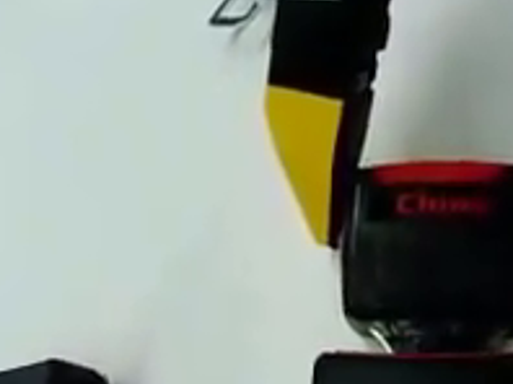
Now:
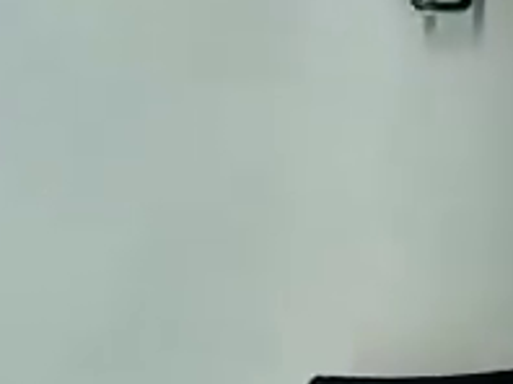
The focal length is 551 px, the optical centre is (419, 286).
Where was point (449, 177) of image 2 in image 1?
[160, 202]
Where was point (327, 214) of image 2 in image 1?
[78, 230]
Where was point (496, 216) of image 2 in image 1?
[181, 235]
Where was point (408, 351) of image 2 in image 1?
[96, 341]
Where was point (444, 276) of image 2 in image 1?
[132, 283]
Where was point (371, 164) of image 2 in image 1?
[115, 191]
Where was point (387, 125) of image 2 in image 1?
[135, 159]
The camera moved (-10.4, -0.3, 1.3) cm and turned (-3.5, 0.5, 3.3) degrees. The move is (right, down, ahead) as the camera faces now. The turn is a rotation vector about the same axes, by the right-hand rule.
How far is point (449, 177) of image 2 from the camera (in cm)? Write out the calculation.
Match in image 1: (160, 202)
Lens distortion: too large to triangulate
Depth by eye ≈ 16.1 cm
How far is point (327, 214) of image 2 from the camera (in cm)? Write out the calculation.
Match in image 1: (78, 230)
Lens distortion: too large to triangulate
Depth by eye ≈ 16.2 cm
